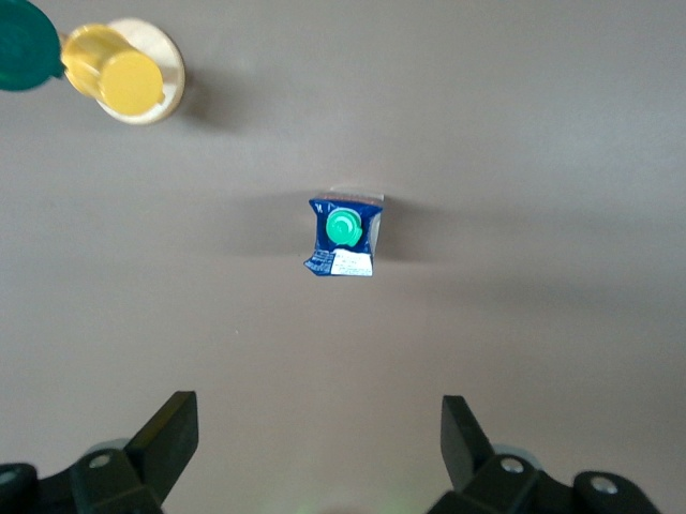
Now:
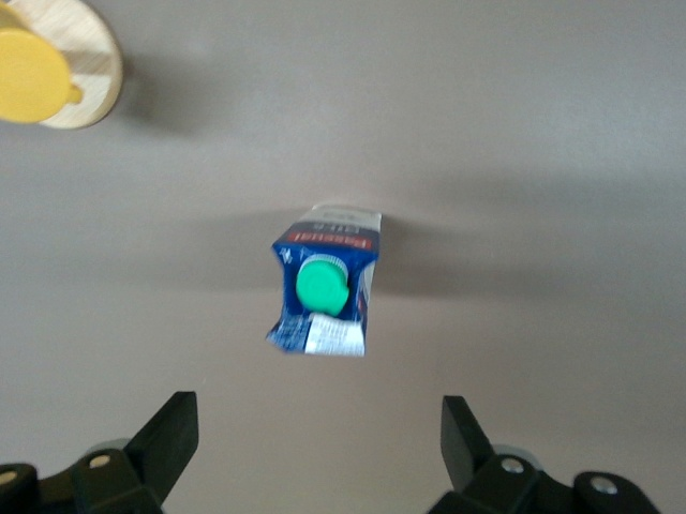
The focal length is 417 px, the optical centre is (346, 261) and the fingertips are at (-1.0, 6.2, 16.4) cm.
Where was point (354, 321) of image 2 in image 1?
[365, 254]
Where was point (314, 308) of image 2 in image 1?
[338, 243]
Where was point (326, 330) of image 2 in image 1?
[345, 259]
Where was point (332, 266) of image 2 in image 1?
[351, 214]
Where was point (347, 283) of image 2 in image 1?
[361, 226]
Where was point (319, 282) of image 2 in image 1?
[342, 225]
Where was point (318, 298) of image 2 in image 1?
[340, 236]
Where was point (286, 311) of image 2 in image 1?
[318, 246]
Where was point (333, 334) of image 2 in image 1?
[350, 263]
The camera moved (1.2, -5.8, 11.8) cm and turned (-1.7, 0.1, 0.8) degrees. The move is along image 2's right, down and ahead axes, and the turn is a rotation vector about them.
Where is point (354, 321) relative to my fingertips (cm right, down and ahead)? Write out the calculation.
In image 1: (365, 254)
Lens distortion: small
Without the rotation = (365, 254) rotated by (1.7, -0.1, -0.8) degrees = (364, 241)
Shift in y = 241 - 321 = -80 px
Pixels from centre = 241 - 261 = -20 px
Depth = (focal length · move down - pixels from centre · move ahead) / shift = (417 · (-5.8) - (-20) · 11.8) / (-80) = (-2418.6 - (-236)) / (-80) = -2182.6 / (-80) = 27.3 cm
Right of the camera = (x - centre x) · depth / focal length = (354 - 346) · 27.3 / 417 = 0.5 cm
Down from the camera = (y - centre y) · depth / focal length = (321 - 261) · 27.3 / 417 = 3.9 cm
From the fingertips = (right, down, depth) - fingertips = (0.5, 3.9, 27.3) - (-1.0, 6.2, 16.4) = (1.5, -2.3, 10.9) cm
Would closing now pinch that exact spot? no
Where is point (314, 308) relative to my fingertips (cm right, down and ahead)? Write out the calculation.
In image 1: (338, 243)
Lens distortion: small
Without the rotation = (338, 243) rotated by (1.7, -0.1, -0.8) degrees = (337, 231)
Shift in y = 231 - 308 = -77 px
Pixels from centre = 231 - 261 = -30 px
Depth = (focal length · move down - pixels from centre · move ahead) / shift = (417 · (-5.8) - (-30) · 11.8) / (-77) = (-2418.6 - (-354)) / (-77) = -2064.6 / (-77) = 26.8 cm
Right of the camera = (x - centre x) · depth / focal length = (314 - 346) · 26.8 / 417 = -2.1 cm
Down from the camera = (y - centre y) · depth / focal length = (308 - 261) · 26.8 / 417 = 3.0 cm
From the fingertips = (right, down, depth) - fingertips = (-2.1, 3.0, 26.8) - (-1.0, 6.2, 16.4) = (-1.1, -3.2, 10.4) cm
Would closing now pinch that exact spot? no
